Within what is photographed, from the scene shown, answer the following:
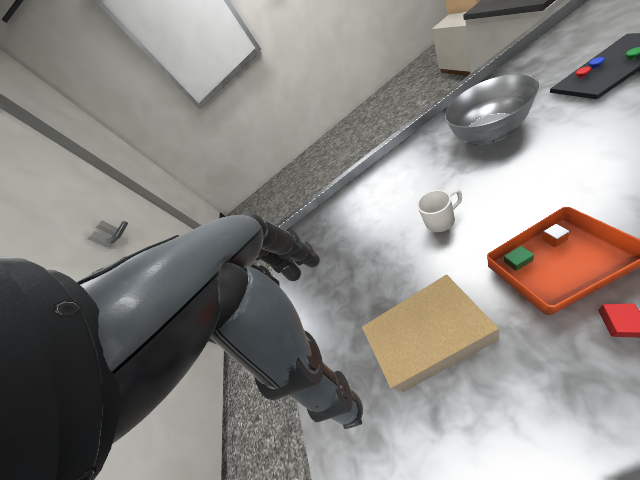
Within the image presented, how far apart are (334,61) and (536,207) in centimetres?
326.3

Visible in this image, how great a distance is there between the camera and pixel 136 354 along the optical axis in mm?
50

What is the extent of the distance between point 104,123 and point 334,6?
9.727 ft

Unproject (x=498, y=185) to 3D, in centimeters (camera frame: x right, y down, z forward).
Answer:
(48.1, -14.7, 61.4)

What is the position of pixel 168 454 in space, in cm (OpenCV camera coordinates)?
(-84.7, 119.9, 127.5)

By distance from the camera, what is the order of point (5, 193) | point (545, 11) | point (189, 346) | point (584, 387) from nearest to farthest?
1. point (189, 346)
2. point (584, 387)
3. point (545, 11)
4. point (5, 193)

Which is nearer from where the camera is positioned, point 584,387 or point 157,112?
point 584,387

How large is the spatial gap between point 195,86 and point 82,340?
339.5 cm

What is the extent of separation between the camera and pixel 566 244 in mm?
465

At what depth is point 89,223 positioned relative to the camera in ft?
5.580

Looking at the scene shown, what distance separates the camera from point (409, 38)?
299.9 cm

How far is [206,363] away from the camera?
1800mm

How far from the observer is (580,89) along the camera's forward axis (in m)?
0.615

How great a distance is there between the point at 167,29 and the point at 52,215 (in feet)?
6.839

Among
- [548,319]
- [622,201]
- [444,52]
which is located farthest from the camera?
[444,52]

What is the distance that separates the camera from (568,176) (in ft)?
1.751

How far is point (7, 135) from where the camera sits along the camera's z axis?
1595mm

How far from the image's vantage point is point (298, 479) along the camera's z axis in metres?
1.244

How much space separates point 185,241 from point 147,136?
3.691 m

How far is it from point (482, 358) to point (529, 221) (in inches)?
13.06

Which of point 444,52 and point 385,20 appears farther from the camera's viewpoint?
point 385,20

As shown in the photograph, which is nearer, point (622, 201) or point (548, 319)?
point (548, 319)

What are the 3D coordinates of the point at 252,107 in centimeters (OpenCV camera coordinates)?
(-87.8, -172.4, 296.5)
